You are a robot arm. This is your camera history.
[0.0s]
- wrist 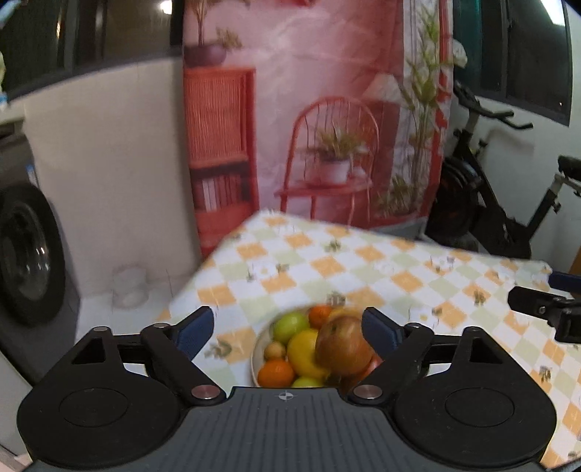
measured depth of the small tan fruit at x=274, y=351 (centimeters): 32.3
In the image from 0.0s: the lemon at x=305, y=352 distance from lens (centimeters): 28.8
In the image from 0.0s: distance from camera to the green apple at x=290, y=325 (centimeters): 33.9
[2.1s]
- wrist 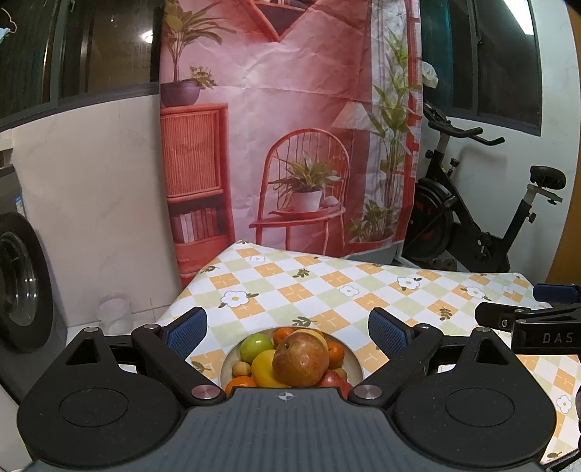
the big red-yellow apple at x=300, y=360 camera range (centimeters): 27.2
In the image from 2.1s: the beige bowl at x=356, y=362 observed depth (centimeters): 36.0
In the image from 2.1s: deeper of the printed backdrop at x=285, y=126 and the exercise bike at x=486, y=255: exercise bike
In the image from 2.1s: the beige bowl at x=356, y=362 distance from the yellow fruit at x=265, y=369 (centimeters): 13.6
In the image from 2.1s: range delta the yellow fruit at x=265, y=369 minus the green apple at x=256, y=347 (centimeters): -4.9
